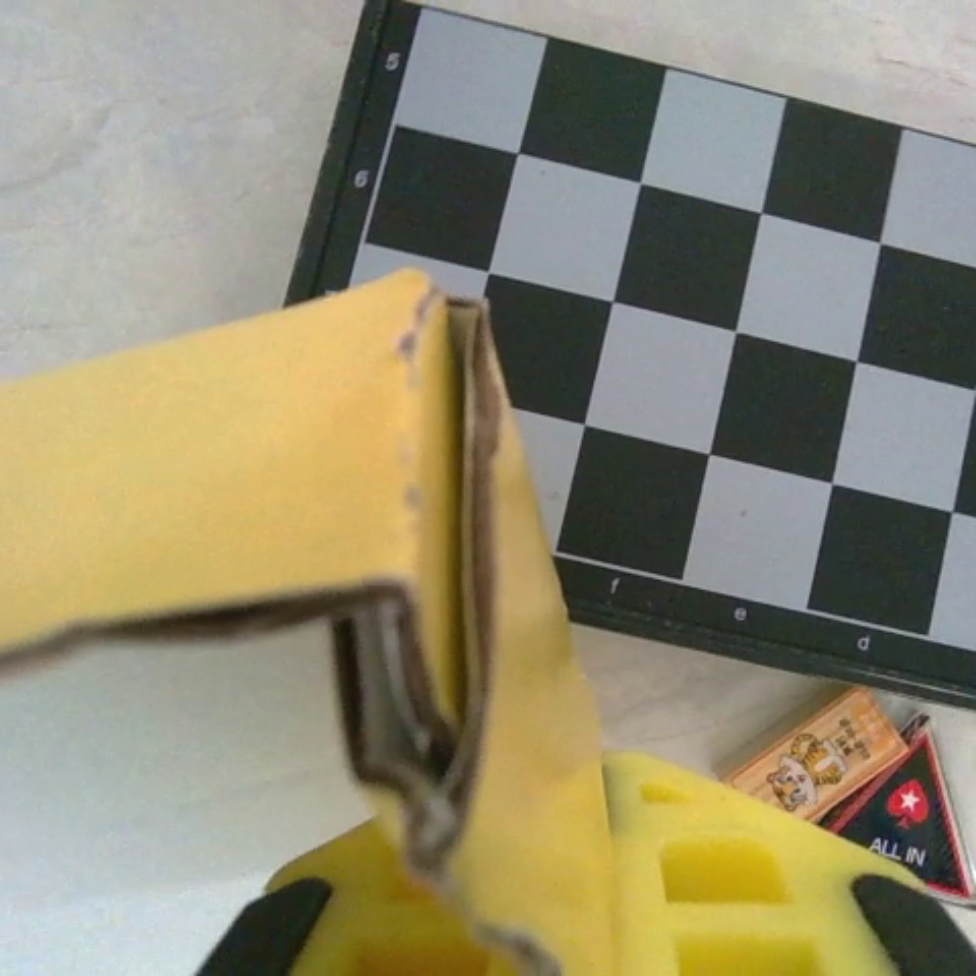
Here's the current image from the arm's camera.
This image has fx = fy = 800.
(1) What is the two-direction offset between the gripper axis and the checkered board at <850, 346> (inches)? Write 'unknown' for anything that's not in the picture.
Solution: right: 3.3 in / up: 0.1 in
